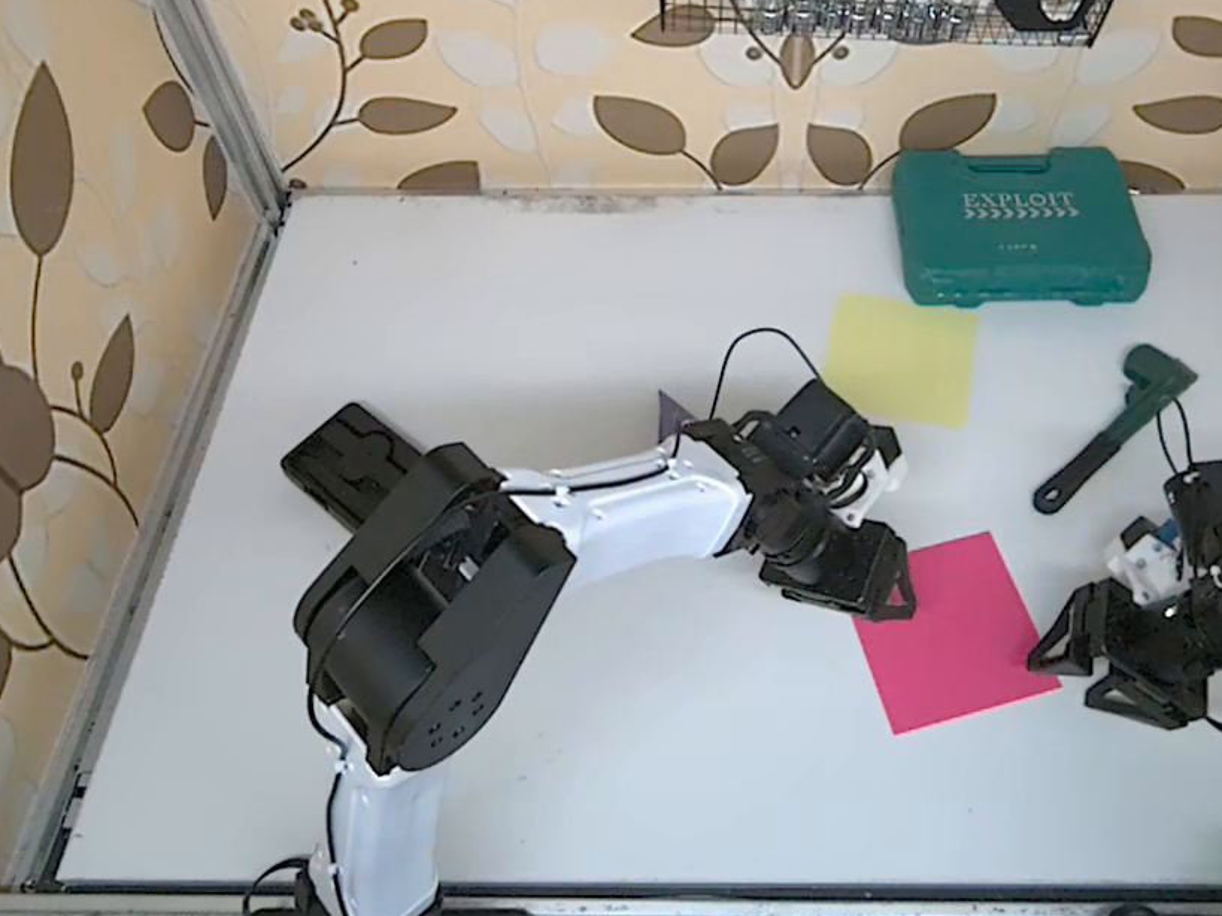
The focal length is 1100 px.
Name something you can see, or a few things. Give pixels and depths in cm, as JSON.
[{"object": "black flat tray", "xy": [361, 455], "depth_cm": 101.4}]
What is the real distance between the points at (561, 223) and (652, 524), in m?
0.68
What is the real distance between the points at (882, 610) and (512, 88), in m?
0.67
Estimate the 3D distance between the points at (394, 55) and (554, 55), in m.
0.17
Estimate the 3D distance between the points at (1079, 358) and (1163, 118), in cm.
30.3
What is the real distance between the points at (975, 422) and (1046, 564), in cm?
15.3
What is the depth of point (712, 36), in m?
1.12
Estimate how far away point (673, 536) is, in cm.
61.7
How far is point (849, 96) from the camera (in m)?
1.17
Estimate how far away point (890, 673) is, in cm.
86.6
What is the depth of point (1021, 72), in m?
1.14
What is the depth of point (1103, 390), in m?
1.07
